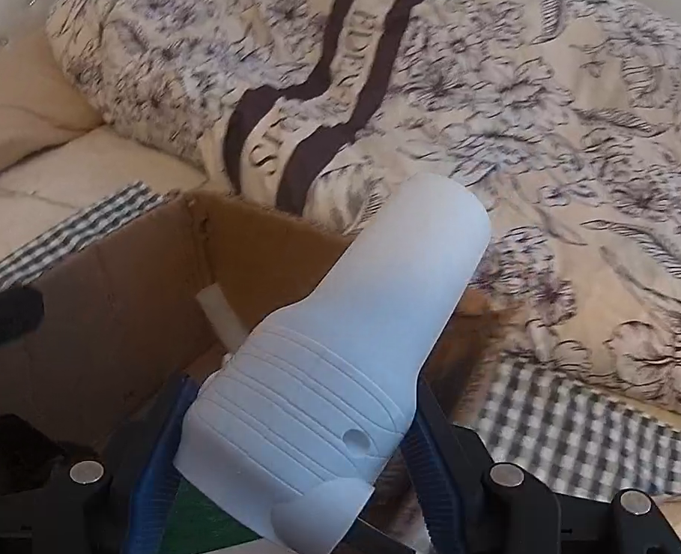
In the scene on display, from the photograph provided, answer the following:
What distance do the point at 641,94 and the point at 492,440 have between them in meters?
0.469

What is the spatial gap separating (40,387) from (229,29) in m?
0.602

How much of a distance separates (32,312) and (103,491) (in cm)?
9.9

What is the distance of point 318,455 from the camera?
87 millimetres

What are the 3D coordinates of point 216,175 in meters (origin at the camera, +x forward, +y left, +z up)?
(0.496, 0.138, 0.114)

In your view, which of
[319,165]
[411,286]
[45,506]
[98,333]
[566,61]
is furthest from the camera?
[566,61]

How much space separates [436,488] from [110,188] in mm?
602

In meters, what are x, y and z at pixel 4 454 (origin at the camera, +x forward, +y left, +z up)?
(0.214, 0.203, -0.113)

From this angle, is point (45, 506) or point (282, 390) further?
point (282, 390)

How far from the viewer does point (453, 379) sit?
251mm

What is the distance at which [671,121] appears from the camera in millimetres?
450

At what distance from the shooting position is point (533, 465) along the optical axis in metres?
0.304

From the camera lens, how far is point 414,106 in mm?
555

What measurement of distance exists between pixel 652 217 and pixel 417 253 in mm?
396

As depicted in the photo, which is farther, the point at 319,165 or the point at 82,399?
the point at 319,165

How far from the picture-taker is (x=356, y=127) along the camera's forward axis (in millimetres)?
547

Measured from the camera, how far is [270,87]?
1.640 feet

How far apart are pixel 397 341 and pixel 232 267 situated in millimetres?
238

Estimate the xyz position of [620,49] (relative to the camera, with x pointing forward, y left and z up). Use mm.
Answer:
(494, -393, 304)

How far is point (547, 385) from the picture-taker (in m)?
0.352

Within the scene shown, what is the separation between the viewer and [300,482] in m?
0.086

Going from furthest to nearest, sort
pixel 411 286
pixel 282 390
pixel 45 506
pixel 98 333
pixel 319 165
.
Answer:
1. pixel 319 165
2. pixel 98 333
3. pixel 411 286
4. pixel 282 390
5. pixel 45 506

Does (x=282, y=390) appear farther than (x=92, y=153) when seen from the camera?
No
